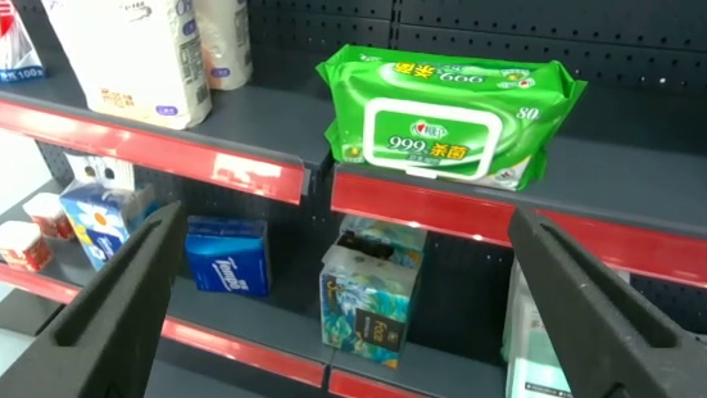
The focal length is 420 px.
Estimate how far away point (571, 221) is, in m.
0.375
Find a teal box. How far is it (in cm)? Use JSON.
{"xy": [366, 284], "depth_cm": 58.4}
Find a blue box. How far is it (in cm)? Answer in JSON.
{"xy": [226, 243], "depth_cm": 72.5}
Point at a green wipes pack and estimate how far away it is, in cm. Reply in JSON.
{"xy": [445, 117], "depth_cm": 35.2}
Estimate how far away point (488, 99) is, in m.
0.337
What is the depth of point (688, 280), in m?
0.358
